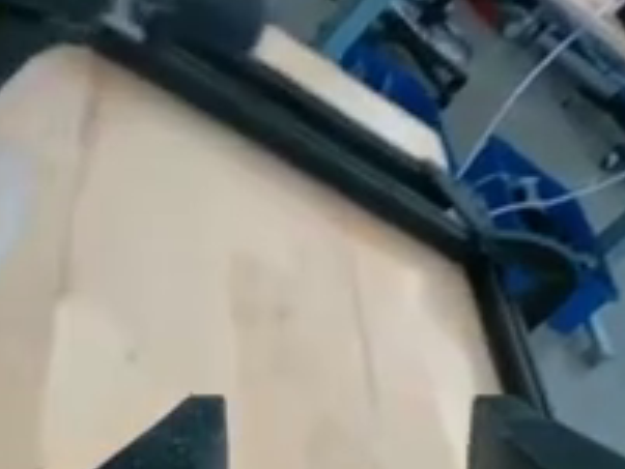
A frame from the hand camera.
How far from the camera would you say point (343, 10) is?
Answer:
268.0 cm
Which of these is closer to the viewer: point (35, 194) or point (312, 274)?
Answer:
Point (35, 194)
How much more distant from the viewpoint is point (483, 94) than point (200, 194)?
Answer:
329.2 cm
From where this photo was taken, how far away is point (188, 240)?
Answer:
51.4 cm
Determine whether point (471, 166) is located at a distance greater than 490 cm from the camera. (yes/no)
Answer:
No
